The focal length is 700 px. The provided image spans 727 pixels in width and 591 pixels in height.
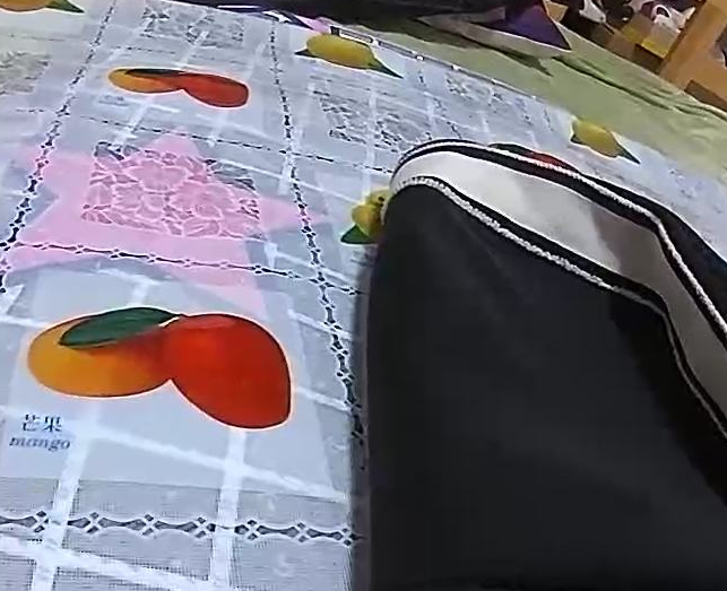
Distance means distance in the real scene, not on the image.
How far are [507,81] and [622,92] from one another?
34.2cm

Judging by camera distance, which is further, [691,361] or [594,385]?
[691,361]

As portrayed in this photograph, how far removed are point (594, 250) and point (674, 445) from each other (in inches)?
4.01

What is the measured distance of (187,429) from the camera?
0.621 ft

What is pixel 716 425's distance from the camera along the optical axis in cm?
22.6

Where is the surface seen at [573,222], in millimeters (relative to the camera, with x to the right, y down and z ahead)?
(88, -34, 288)

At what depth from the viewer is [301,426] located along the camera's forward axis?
0.205 meters

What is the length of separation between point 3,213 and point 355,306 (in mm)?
144

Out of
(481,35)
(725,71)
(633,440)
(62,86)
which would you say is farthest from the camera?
(725,71)

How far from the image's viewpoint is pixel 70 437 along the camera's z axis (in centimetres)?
17.3

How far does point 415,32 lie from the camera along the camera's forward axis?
72.3 centimetres

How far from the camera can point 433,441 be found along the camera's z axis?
0.585ft

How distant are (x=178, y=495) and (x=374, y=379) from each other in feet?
0.239

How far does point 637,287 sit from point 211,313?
0.168 metres

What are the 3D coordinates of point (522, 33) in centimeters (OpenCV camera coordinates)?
(18.1, -32.9, 79.5)

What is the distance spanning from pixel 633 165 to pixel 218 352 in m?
0.494

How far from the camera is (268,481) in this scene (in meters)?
0.184

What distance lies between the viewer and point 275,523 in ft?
0.569

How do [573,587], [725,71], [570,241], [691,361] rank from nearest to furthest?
[573,587] → [691,361] → [570,241] → [725,71]

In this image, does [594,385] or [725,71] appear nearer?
[594,385]

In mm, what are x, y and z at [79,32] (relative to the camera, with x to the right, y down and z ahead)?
(-187, -186, 417)

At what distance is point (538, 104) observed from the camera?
61.5 centimetres

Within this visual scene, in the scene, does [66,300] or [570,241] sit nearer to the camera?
[66,300]
